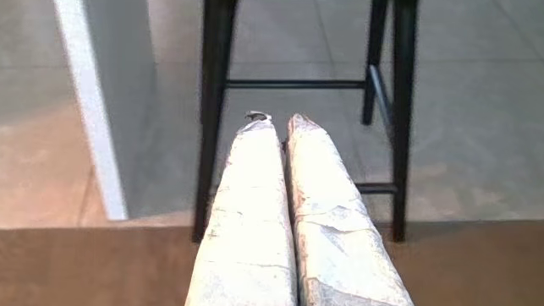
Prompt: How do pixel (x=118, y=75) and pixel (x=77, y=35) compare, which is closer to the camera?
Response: Pixel (x=77, y=35).

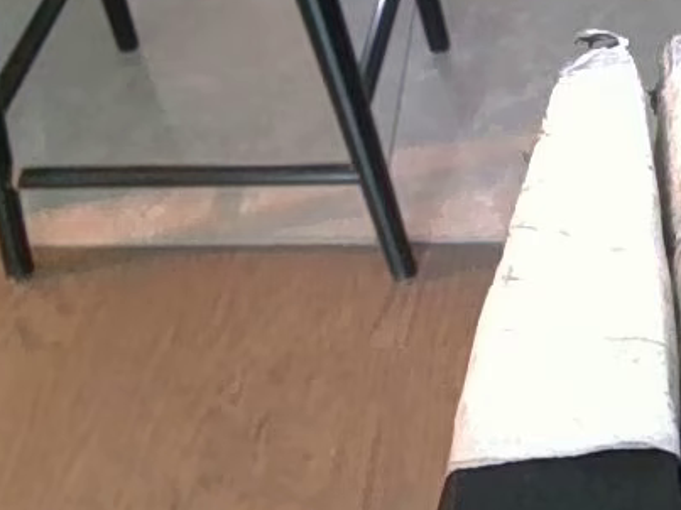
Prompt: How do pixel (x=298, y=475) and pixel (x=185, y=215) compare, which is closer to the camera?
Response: Pixel (x=298, y=475).

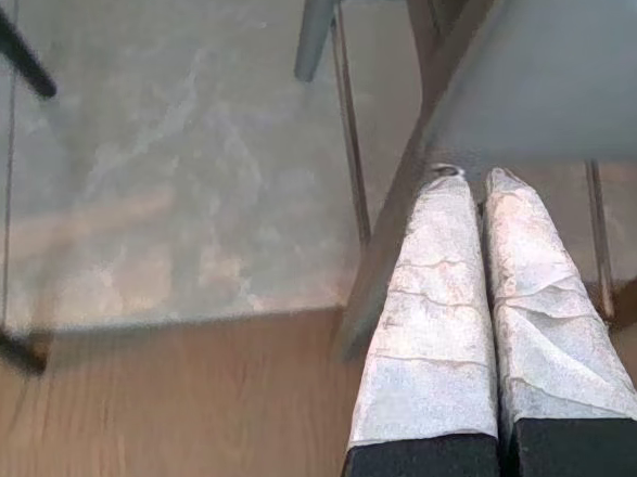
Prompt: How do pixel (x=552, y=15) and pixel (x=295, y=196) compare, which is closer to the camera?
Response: Pixel (x=552, y=15).

